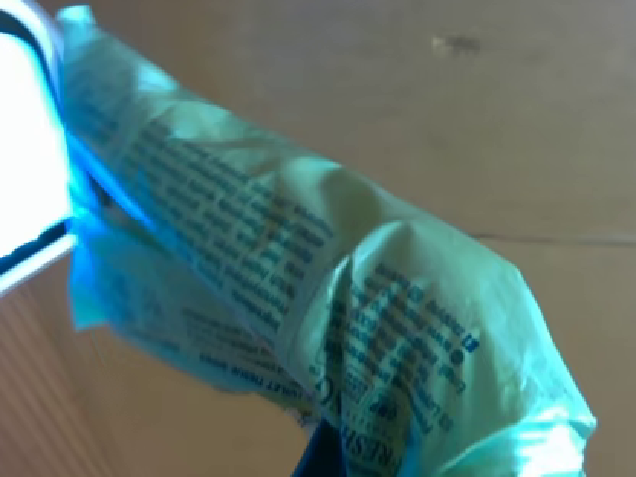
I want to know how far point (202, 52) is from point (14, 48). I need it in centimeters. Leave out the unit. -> 8.8
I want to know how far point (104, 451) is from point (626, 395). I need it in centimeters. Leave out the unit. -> 34.4
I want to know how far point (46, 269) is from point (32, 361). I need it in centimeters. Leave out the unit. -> 4.9
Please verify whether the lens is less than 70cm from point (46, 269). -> Yes
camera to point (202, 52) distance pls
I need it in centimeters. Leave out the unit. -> 22.4
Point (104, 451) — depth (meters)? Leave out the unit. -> 0.341
